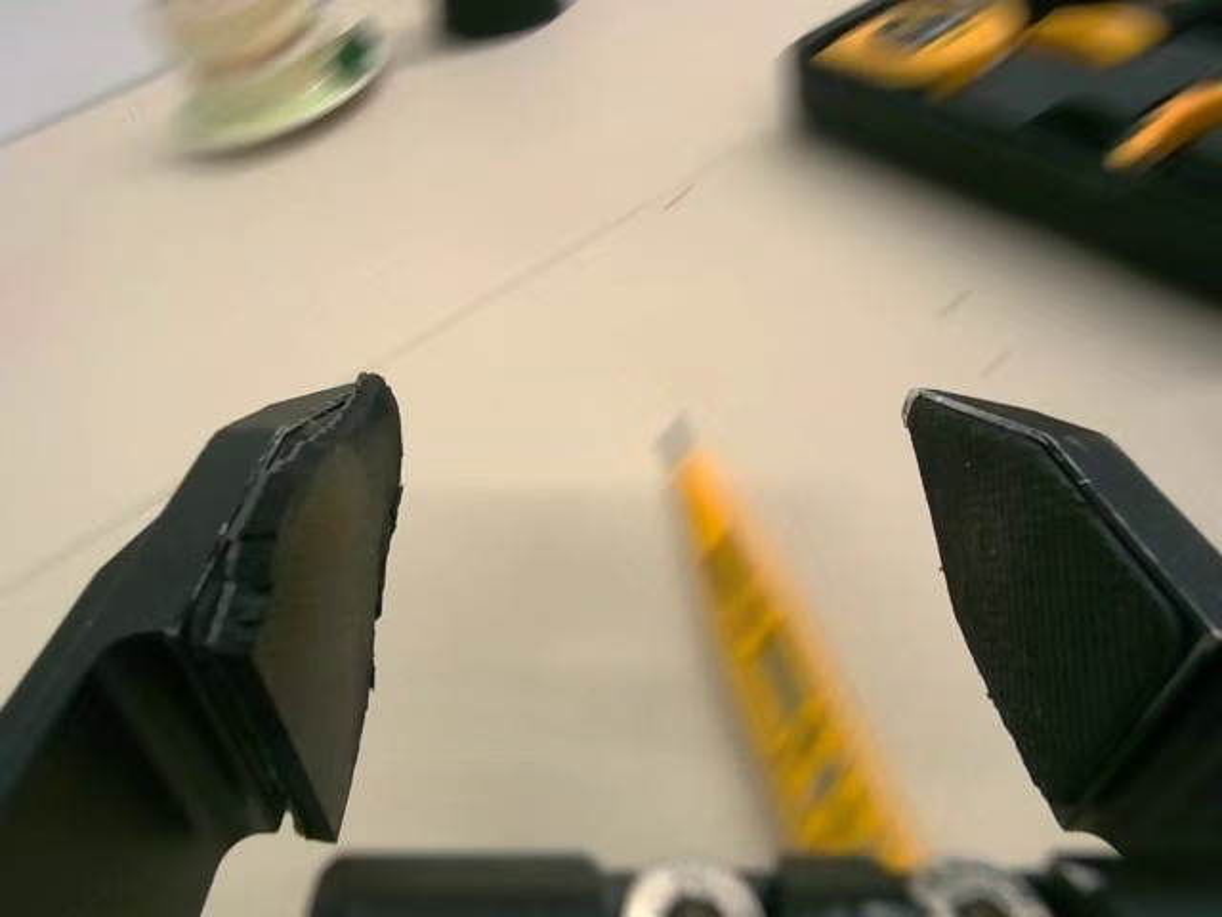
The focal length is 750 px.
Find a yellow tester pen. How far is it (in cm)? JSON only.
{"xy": [833, 793], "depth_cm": 13.6}
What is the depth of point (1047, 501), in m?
0.07
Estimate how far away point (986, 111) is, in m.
0.25
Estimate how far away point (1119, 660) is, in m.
0.06
